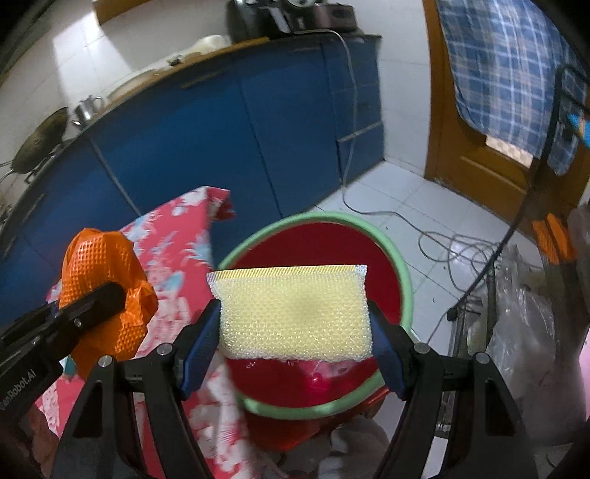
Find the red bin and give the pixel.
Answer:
(372,264)

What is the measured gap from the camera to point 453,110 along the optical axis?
0.703 m

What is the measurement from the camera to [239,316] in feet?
0.340

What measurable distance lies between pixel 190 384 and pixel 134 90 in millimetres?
660

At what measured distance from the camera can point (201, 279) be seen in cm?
24.1

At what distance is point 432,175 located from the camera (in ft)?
3.407

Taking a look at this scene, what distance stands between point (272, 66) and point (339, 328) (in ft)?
2.625

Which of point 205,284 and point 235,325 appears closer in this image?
point 235,325

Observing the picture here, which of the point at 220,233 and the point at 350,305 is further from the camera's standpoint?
the point at 220,233

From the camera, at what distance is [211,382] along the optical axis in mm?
161

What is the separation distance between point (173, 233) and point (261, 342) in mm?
282

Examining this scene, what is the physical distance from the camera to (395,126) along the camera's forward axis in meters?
1.038

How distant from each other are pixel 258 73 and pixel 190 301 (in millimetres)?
705

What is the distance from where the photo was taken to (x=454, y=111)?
703 millimetres

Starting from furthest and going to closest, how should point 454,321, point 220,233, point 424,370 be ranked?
point 220,233 → point 454,321 → point 424,370

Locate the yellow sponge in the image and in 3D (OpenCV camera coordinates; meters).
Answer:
(295,313), at (0.001, 0.032, 0.102)

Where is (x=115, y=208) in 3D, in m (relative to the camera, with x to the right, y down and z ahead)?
(-0.534, -0.106, 0.516)

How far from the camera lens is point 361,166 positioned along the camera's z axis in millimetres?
1153

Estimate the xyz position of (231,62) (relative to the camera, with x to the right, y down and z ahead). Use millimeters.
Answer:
(-188, -546, 500)
